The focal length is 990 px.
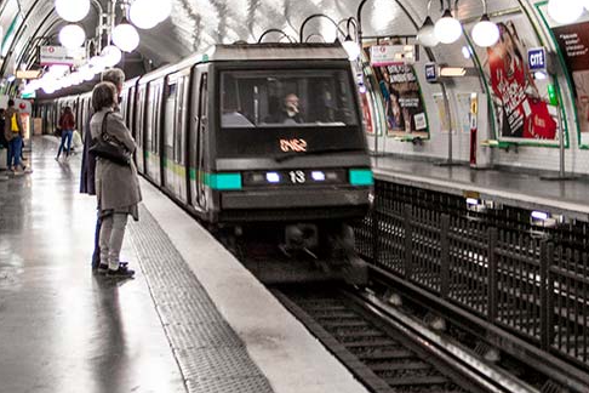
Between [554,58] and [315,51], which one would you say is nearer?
[315,51]

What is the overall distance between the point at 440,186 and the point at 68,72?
2005 centimetres

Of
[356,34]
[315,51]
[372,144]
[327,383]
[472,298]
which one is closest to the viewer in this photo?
[327,383]

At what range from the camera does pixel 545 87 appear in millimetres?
17970

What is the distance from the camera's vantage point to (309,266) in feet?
43.3

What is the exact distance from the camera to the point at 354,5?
24524 millimetres

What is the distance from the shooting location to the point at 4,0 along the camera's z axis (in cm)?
1748

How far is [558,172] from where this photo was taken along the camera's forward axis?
18.6 metres

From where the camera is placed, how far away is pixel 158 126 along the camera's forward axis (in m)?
18.6

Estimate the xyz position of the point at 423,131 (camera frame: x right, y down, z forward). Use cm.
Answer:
(331, -167, 2513)

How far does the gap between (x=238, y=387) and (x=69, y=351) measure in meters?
1.55

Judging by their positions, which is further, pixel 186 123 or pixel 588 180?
pixel 588 180

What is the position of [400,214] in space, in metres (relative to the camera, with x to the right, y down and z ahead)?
(1.35, 0.22, 12.52)

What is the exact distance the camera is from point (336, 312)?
451 inches

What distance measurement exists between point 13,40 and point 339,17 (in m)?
8.56

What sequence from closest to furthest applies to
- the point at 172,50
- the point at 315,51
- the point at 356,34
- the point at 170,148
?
the point at 315,51 → the point at 170,148 → the point at 356,34 → the point at 172,50

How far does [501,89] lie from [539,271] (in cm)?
1204

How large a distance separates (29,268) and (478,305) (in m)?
4.58

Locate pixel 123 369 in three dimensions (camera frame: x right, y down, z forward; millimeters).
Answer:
(-1046, 1049, 6137)

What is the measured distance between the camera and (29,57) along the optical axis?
4317 cm

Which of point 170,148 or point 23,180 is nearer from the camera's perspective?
point 170,148

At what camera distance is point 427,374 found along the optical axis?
8825mm

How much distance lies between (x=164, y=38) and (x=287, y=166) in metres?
36.4
